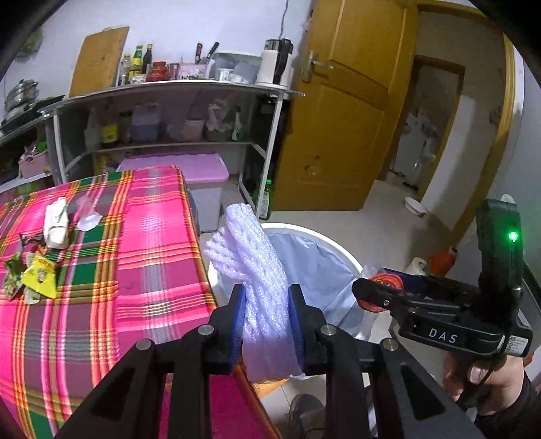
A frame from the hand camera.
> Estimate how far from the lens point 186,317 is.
~0.175 meters
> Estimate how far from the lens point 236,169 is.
~1.385 meters
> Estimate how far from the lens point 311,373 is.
~0.065 meters
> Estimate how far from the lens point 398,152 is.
~2.362 meters
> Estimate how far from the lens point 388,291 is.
~0.141 meters
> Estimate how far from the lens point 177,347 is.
~0.068 meters
